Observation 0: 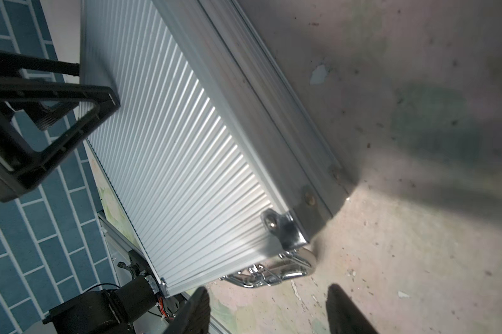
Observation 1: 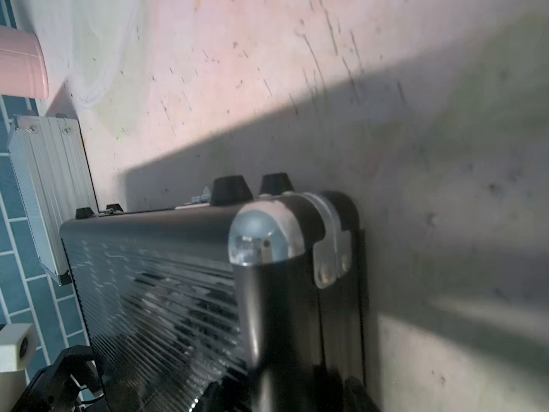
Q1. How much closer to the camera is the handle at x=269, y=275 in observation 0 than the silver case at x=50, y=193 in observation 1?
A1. 140 millimeters.

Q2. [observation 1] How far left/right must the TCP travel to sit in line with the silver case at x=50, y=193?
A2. 293 millimeters left.

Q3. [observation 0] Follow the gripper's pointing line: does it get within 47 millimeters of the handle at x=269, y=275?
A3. No.

